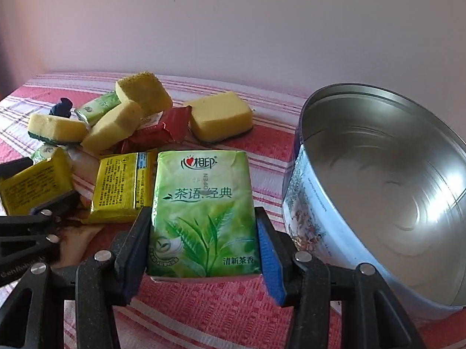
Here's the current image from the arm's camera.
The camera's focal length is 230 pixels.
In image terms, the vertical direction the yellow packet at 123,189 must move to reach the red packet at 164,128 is up.
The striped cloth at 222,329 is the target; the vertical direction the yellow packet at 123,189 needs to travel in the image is down.
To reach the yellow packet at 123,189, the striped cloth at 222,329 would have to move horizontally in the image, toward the left.
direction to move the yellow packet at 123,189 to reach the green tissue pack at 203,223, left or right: right
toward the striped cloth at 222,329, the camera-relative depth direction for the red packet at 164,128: closer
